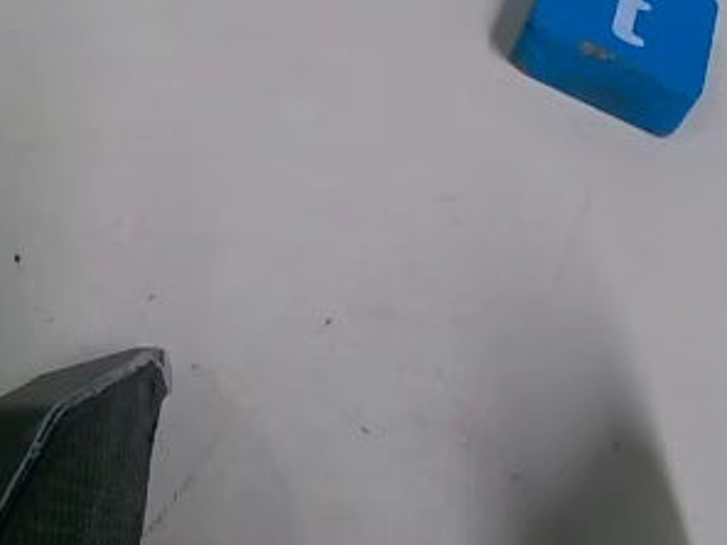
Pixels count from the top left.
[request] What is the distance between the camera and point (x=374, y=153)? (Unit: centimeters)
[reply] 14.7
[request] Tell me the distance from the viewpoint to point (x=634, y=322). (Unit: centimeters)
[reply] 14.2
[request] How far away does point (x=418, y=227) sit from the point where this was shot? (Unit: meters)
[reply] 0.140
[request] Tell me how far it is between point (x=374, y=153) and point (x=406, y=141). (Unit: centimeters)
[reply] 0.7
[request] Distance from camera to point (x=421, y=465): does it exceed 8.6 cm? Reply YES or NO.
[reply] YES.
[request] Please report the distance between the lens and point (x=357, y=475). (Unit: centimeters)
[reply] 11.1
